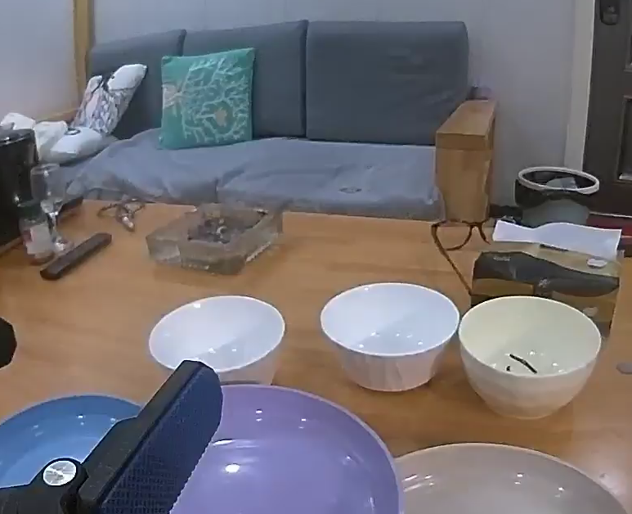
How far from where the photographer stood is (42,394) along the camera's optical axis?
17.11 inches

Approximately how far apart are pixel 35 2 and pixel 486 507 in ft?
8.483

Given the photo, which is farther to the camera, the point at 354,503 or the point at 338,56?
the point at 338,56

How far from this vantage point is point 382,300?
47.1cm

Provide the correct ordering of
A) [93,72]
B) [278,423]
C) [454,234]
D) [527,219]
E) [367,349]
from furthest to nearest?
1. [93,72]
2. [527,219]
3. [454,234]
4. [367,349]
5. [278,423]

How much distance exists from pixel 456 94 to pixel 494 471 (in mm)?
1567

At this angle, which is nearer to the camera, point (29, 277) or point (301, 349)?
point (301, 349)

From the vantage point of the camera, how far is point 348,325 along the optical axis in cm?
45.7

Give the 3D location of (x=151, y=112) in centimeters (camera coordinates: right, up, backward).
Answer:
(-75.1, 61.4, -209.5)

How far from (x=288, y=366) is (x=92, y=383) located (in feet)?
0.651

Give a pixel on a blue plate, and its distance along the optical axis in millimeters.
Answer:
(46, 447), 361 millimeters

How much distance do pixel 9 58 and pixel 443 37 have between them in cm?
190.5

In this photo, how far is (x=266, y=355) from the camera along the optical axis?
38.4cm

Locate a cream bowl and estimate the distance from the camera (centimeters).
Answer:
(528,353), 41.5 centimeters

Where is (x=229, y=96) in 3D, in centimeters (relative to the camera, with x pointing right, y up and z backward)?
(-35.1, 60.2, -186.0)

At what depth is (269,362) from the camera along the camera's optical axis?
1.288 ft

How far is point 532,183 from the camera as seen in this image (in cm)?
145.3

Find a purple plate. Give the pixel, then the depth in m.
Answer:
[266, 504], 0.291 m

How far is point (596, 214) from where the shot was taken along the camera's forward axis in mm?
1918

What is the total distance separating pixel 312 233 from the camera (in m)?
0.762
